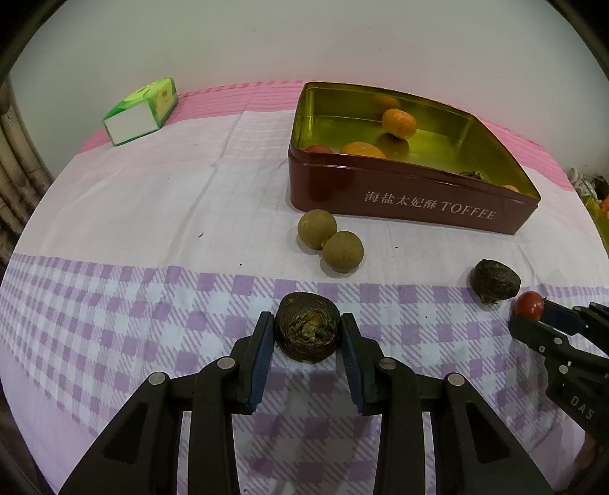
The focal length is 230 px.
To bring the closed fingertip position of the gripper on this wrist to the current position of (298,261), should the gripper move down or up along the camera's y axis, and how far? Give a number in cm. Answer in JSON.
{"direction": "up", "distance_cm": 3.4}

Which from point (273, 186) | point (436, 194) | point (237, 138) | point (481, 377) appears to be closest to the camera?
point (481, 377)

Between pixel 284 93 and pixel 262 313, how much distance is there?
36.1cm

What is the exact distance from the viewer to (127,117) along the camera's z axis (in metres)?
0.230

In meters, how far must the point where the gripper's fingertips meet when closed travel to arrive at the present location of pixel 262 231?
0.069

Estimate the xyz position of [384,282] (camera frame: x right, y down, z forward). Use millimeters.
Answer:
(50, 15, 142)

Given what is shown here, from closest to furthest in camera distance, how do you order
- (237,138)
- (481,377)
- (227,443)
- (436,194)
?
(227,443), (481,377), (436,194), (237,138)

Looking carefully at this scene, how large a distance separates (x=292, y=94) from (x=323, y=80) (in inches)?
3.76

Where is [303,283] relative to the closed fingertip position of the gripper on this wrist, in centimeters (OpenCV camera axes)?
(-0.1, -2.0, 1.1)

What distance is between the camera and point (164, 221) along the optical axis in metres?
0.167

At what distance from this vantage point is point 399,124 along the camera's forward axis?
0.703ft

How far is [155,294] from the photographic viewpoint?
133mm

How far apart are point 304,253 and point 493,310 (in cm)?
14.7

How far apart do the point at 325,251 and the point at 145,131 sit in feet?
1.144

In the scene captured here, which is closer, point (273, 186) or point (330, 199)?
point (330, 199)

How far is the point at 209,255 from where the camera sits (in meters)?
0.150

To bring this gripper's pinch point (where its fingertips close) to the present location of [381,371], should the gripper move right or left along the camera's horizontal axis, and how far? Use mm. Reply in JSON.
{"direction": "right", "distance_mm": 27}

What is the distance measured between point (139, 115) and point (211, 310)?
0.333m

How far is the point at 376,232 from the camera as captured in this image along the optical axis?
0.534ft

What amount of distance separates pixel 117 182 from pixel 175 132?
0.109m

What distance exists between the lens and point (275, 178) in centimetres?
19.3

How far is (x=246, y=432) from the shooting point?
3.71 inches

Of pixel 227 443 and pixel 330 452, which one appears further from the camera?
pixel 330 452

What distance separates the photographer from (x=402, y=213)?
0.164 metres

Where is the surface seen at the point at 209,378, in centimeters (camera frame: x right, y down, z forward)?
(-3.3, 4.1, 6.8)

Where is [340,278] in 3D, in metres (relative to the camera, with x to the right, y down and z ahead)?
(0.021, 0.012, 0.143)

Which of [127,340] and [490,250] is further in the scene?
[490,250]
